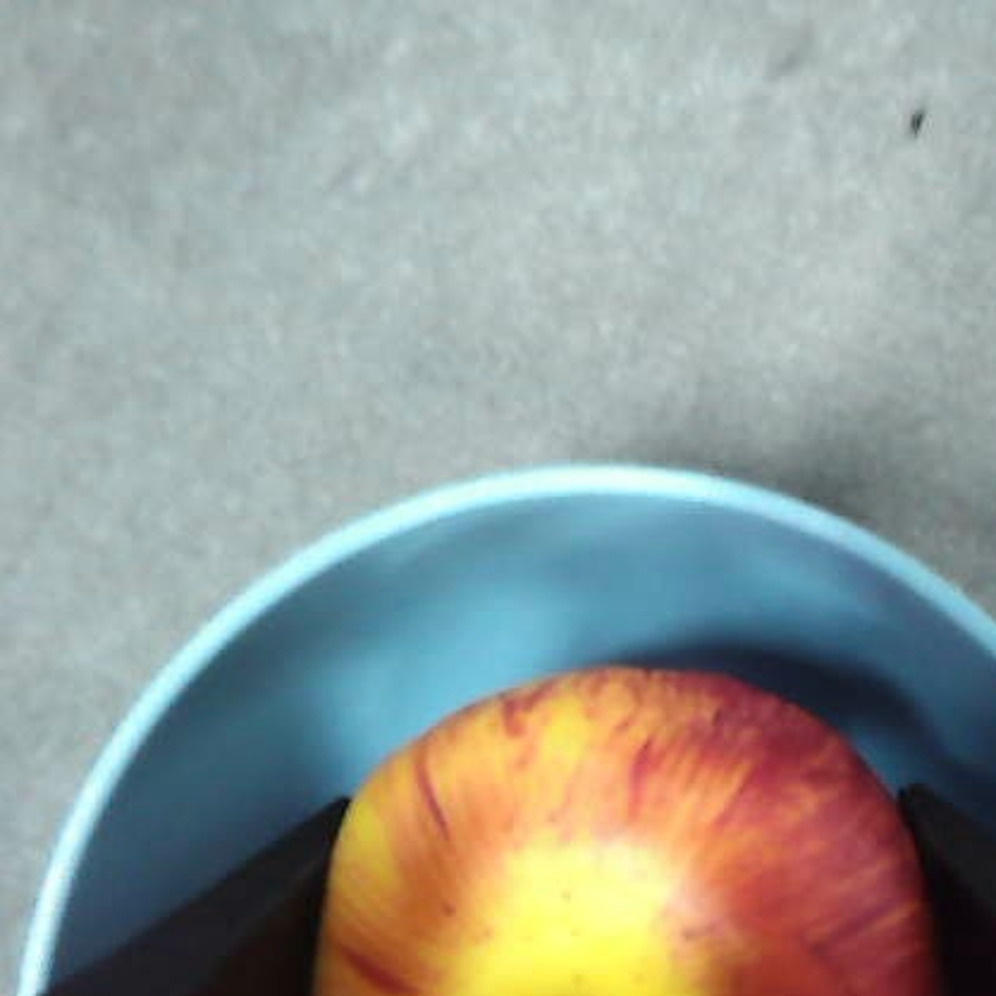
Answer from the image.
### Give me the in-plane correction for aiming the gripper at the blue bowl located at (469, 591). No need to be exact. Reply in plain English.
The move is 2 cm left and 2 cm up.

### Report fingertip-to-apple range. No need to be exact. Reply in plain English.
3 cm from the fingertips.

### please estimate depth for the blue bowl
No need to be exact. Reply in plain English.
Maybe 14 cm.

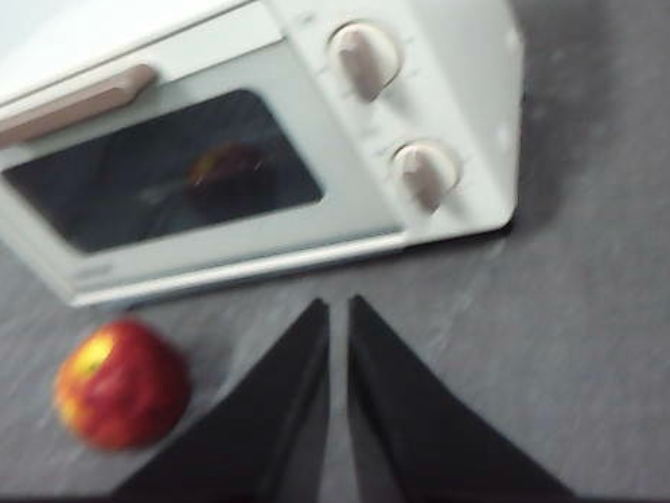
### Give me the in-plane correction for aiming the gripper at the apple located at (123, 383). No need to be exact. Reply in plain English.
The move is 12 cm left and 18 cm down.

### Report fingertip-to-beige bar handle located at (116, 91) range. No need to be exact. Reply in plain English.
25 cm from the fingertips.

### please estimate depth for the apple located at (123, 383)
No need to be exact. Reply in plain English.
Maybe 38 cm.

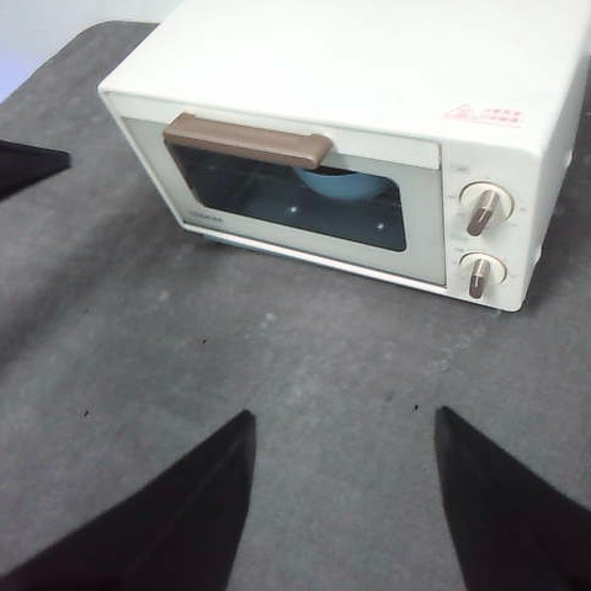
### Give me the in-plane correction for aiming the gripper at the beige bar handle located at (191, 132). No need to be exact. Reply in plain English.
The move is 11 cm left and 3 cm up.

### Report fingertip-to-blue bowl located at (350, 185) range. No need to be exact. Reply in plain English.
34 cm from the fingertips.

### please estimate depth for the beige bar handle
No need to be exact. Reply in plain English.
Maybe 42 cm.

